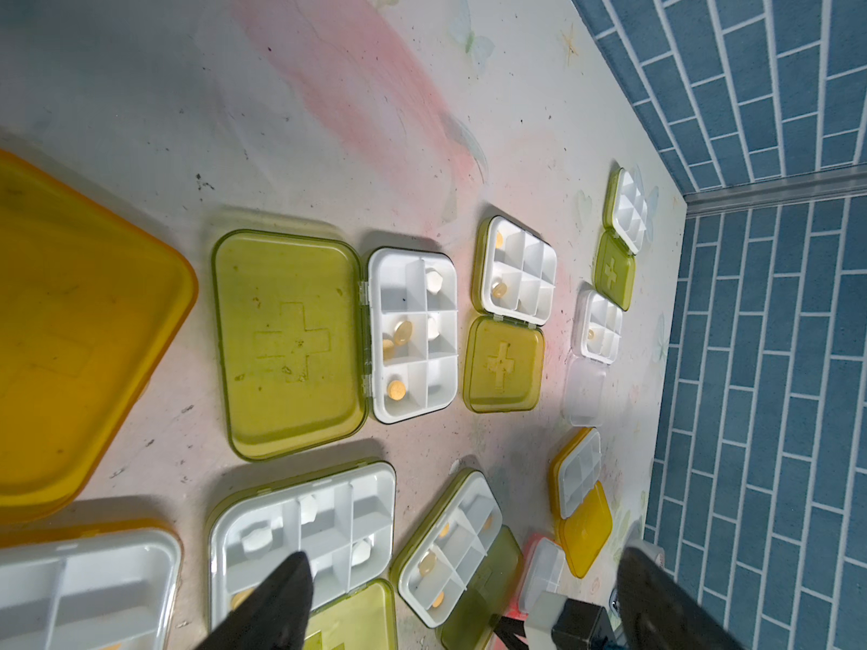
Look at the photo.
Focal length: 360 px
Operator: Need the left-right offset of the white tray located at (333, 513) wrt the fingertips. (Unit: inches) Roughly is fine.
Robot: For the white tray located at (333, 513): 3 inches left.
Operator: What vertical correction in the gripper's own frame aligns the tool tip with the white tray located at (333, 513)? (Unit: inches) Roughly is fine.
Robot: The up/down move of the end effector in its own frame that lines it up with the white tray located at (333, 513) is 3 inches down.
